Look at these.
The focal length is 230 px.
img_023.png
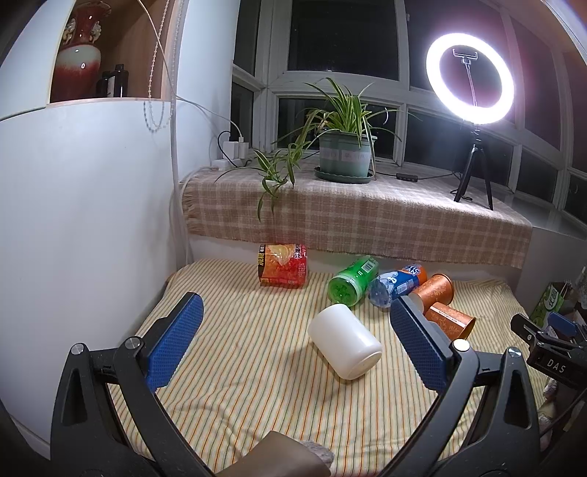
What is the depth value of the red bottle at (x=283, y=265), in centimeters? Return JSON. {"answer_cm": 43.4}
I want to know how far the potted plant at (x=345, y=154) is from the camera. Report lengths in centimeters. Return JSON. {"answer_cm": 49.4}
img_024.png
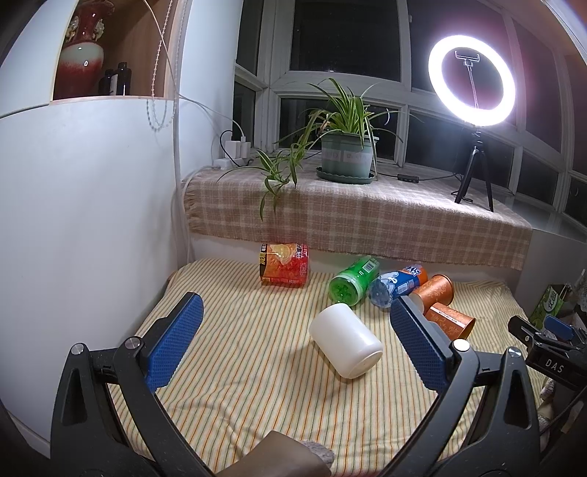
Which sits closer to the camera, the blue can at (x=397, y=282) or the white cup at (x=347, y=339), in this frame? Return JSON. {"answer": "white cup"}
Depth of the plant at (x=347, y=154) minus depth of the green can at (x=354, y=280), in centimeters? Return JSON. {"answer_cm": 10.5}
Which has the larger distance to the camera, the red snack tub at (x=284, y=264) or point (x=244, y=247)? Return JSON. {"answer": "point (x=244, y=247)"}
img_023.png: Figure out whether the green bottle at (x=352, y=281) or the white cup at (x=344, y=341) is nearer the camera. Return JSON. {"answer": "white cup"}
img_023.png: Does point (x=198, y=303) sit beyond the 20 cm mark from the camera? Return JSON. {"answer": false}
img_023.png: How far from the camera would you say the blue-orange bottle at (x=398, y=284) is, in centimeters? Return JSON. {"answer_cm": 38.1}
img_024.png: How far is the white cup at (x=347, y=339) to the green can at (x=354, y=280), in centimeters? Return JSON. {"answer_cm": 13.9}
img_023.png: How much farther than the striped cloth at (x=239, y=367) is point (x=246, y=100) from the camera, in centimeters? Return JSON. {"answer_cm": 69.4}
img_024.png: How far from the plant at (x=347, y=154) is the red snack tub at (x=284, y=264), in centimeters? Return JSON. {"answer_cm": 28.8}
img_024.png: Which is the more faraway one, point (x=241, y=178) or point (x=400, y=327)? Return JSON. {"answer": "point (x=241, y=178)"}
